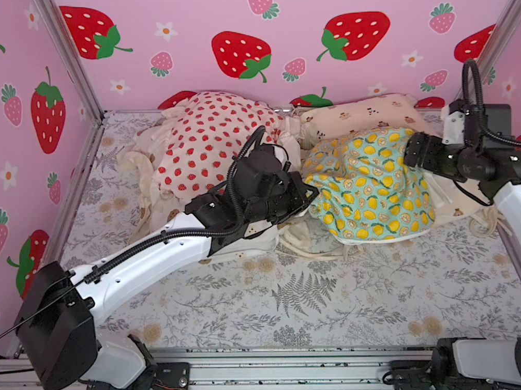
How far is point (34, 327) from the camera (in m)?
0.444
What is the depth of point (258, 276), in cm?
89.9
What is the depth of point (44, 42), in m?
1.005
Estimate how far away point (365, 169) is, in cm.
76.2
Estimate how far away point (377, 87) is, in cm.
123.4
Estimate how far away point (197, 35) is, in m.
1.083
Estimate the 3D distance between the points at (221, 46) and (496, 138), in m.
0.765
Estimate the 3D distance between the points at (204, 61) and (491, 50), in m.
0.827
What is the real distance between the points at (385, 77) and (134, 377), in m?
1.034
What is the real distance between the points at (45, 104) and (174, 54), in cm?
37.7
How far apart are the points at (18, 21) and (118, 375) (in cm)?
82.1
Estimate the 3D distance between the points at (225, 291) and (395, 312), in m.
0.387
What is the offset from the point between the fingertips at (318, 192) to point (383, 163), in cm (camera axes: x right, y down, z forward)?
13.5, -5.8, 1.9
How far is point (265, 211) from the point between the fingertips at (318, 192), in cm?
16.1
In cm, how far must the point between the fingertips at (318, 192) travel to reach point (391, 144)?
18.7
